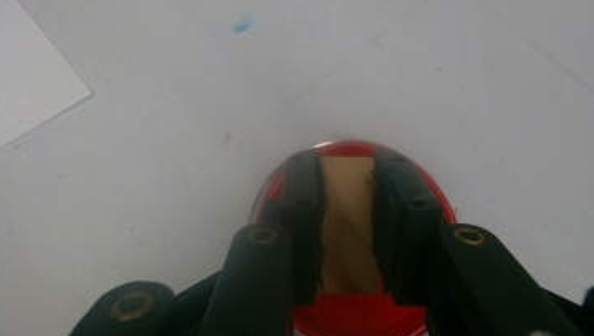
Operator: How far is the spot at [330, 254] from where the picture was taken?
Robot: ~3.7 inches
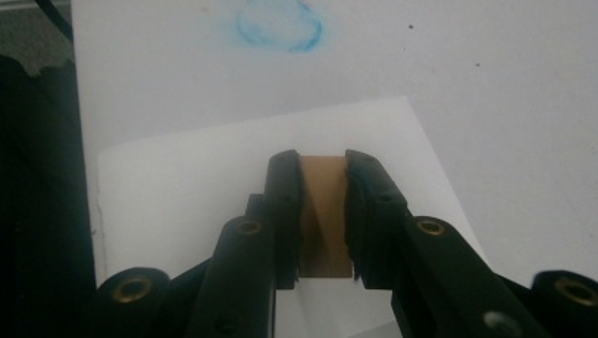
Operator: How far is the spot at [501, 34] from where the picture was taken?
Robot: ~7.9 inches
